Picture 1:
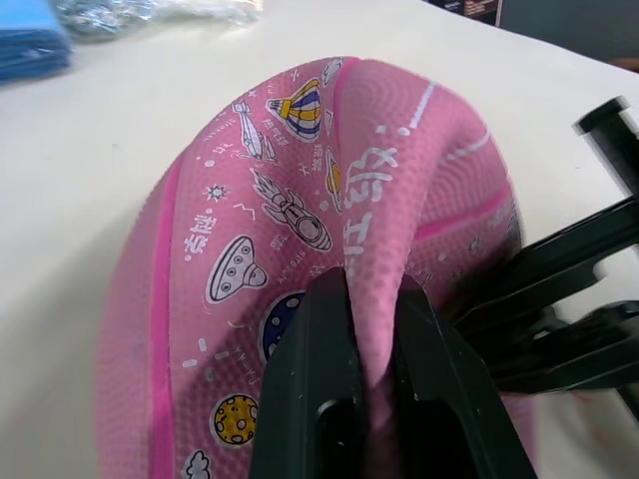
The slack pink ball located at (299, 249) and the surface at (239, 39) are 38.5cm apart.
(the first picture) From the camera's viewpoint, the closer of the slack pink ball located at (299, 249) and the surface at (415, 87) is the surface at (415, 87).
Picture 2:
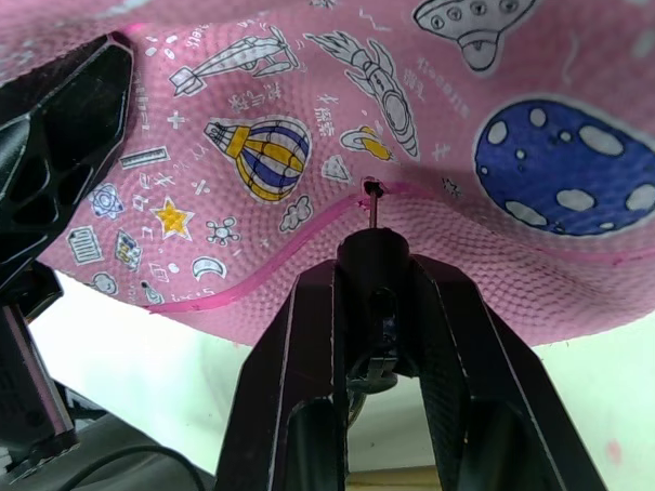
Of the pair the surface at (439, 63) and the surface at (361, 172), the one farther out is the surface at (361, 172).
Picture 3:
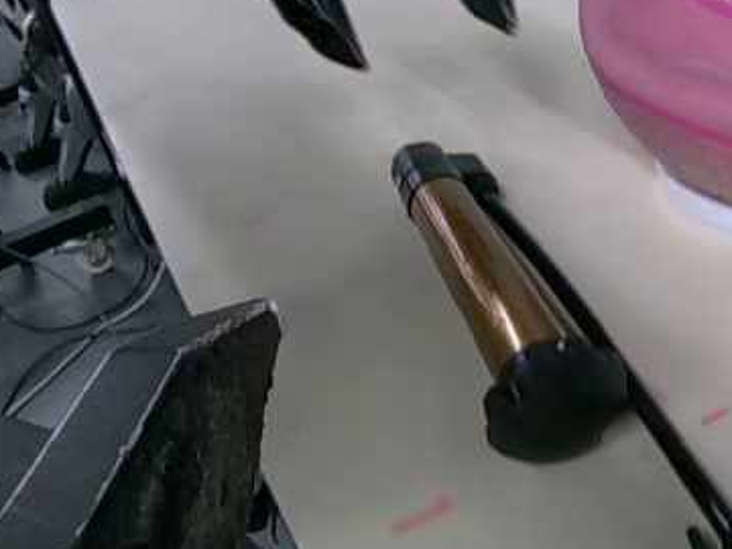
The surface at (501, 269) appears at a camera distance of 26.9cm.
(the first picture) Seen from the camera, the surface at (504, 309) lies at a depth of 12.4cm.
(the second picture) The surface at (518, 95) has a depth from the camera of 6.0cm.
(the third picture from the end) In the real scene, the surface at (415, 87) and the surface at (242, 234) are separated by 5.7cm, point to point.
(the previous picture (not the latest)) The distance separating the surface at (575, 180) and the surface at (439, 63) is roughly 2.7cm.
